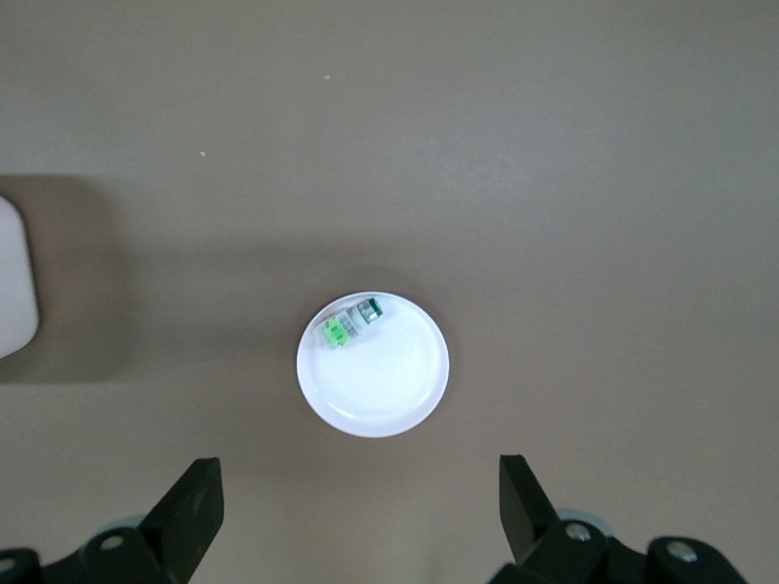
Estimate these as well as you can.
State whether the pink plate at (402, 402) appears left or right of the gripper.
right
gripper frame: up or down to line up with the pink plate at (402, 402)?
Down
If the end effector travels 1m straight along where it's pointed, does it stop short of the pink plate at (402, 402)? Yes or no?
No
